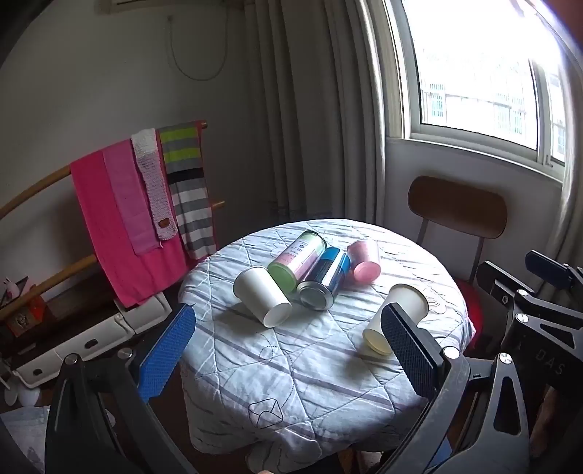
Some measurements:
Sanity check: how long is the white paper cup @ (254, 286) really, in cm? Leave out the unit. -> 10.4
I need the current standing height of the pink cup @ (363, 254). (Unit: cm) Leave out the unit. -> 5.7
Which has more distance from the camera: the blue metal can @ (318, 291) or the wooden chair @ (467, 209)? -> wooden chair
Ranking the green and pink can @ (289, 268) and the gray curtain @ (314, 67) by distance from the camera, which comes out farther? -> gray curtain
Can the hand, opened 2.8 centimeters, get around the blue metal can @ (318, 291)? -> no
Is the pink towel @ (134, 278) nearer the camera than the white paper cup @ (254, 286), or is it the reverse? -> white paper cup
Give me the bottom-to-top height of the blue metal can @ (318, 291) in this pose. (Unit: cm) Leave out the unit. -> 5.8
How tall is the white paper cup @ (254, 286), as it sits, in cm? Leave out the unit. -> 6.4
